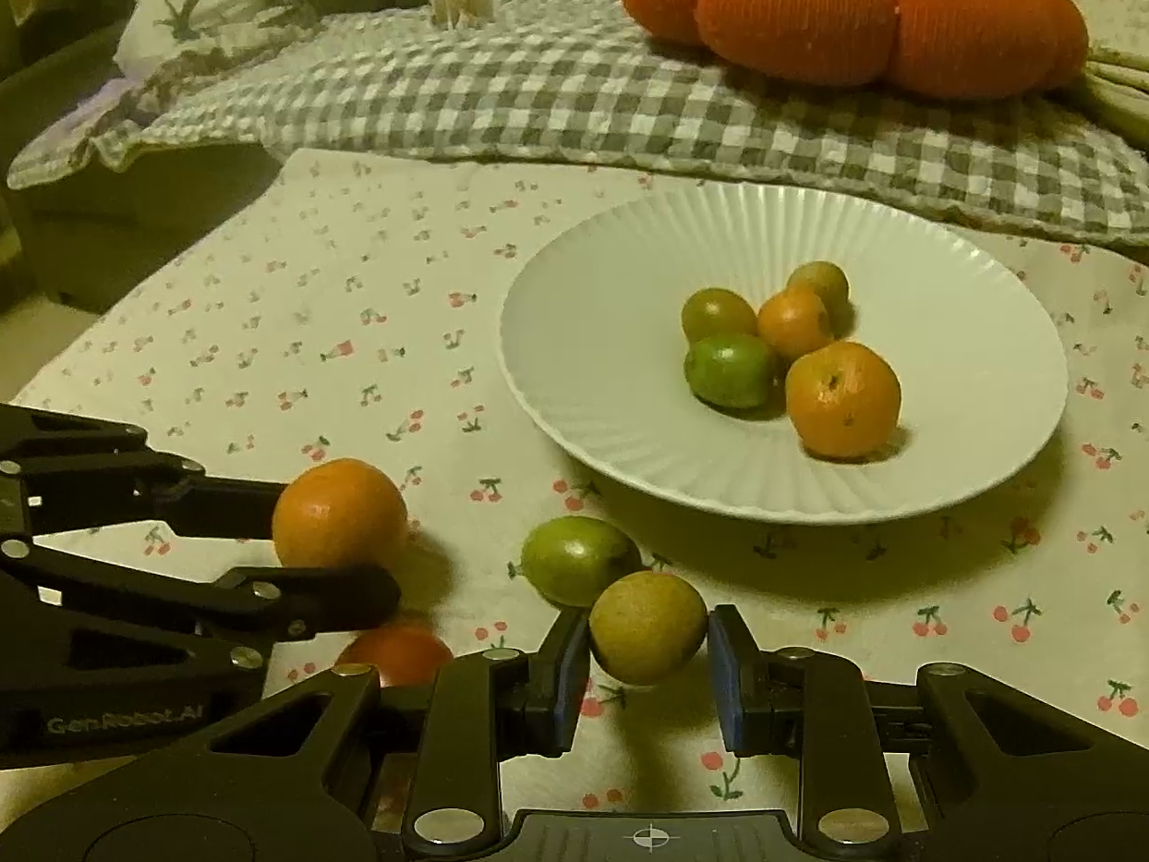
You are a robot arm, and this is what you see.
Input: In the photo, is the white ribbed plate at 593,347 further right or further left than the large orange at 844,397?
Output: Left
Input: In the robot's view, is the large orange at 844,397 narrower than 5 centimeters?
Output: Yes
